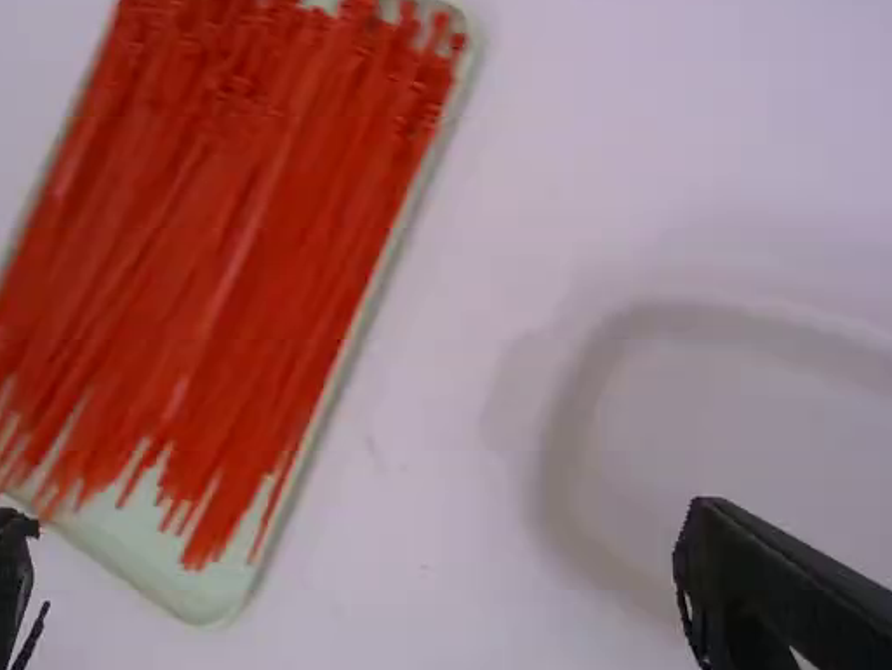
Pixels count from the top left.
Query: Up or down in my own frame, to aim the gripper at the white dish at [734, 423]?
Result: down
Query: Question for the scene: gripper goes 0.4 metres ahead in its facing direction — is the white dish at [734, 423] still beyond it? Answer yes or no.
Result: no
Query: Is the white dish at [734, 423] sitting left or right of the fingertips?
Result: right
